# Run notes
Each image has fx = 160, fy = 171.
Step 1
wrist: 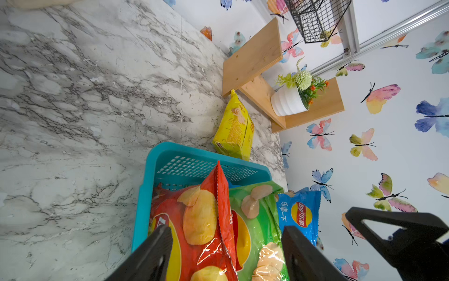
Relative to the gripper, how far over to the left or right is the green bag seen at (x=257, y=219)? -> 1.7 inches to the right
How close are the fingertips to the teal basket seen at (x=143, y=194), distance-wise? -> 4.7 inches
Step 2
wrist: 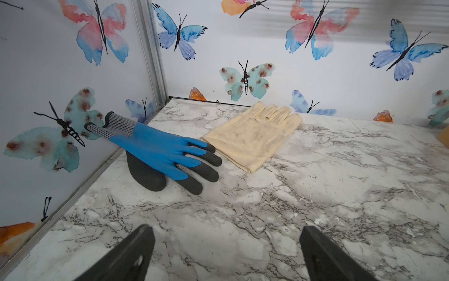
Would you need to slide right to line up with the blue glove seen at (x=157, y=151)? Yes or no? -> no
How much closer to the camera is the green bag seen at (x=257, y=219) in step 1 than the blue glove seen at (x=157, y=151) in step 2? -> 1.7 inches
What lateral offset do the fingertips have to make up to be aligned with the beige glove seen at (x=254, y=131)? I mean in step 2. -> 2.6 inches to the right
